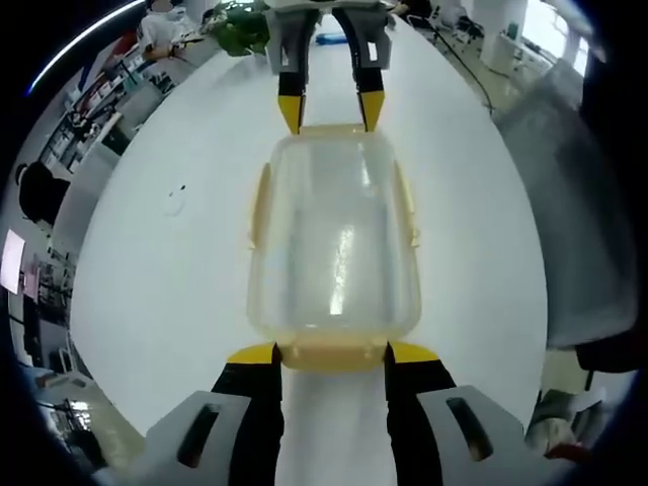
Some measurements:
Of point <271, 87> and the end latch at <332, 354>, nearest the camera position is the end latch at <332, 354>.
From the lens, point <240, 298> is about 0.229m away.
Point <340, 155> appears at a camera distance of 0.220m.
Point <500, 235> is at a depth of 0.216m.
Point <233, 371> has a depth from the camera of 0.073m.
